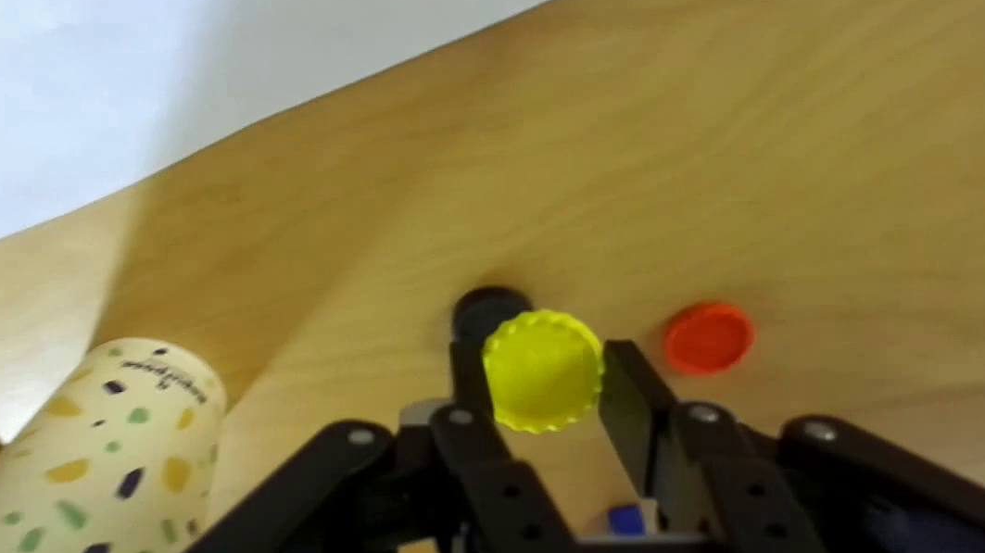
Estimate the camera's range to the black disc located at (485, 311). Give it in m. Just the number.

0.239

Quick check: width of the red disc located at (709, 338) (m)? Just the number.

0.031

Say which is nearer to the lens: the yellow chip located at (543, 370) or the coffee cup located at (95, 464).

yellow chip

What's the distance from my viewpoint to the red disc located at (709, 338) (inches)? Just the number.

9.7

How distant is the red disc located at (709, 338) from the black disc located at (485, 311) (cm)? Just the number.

8.3

